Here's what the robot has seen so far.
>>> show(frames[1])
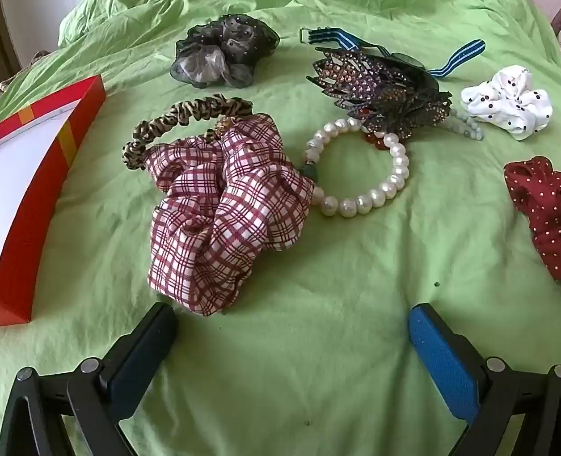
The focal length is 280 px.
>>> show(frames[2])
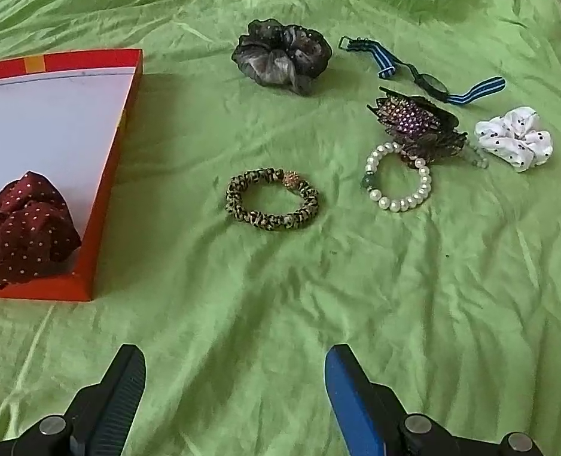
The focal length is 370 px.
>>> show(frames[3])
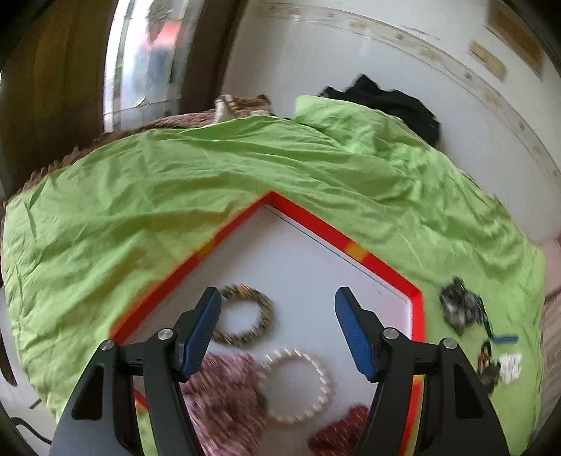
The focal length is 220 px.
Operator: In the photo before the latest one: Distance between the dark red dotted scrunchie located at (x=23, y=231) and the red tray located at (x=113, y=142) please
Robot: 0.102m.
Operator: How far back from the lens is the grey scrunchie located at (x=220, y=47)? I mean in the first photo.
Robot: 0.189m.
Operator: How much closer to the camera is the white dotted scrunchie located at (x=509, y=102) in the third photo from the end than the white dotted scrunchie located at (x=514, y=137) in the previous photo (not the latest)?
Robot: 0.192m.
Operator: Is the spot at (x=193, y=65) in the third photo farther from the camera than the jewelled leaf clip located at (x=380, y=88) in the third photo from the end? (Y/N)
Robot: Y.
